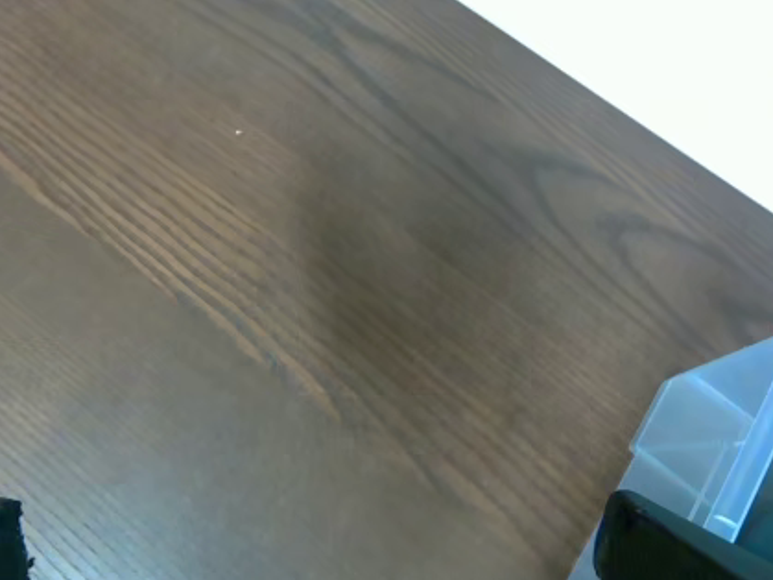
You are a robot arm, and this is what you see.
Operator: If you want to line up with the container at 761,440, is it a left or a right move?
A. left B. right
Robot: B. right
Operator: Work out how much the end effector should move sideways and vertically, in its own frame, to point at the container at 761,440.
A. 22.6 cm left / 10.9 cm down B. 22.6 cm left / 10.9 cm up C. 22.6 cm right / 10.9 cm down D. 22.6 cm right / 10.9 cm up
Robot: C. 22.6 cm right / 10.9 cm down
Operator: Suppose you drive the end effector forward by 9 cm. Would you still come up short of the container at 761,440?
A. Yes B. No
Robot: A. Yes
